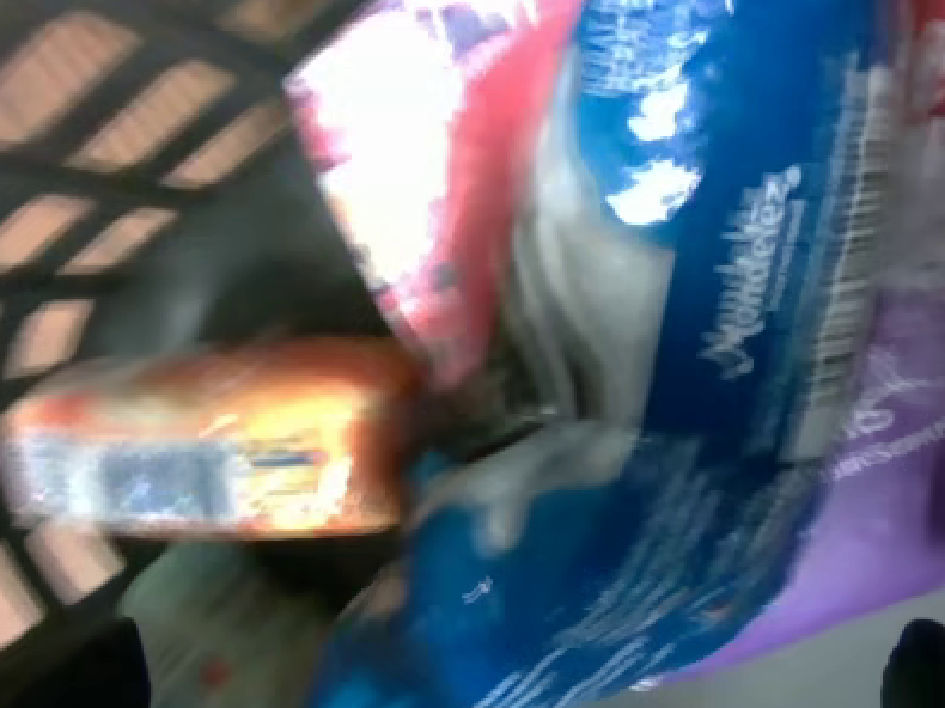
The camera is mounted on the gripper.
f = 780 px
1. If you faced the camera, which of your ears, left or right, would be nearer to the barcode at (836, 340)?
left
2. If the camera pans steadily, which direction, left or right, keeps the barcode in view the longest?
right
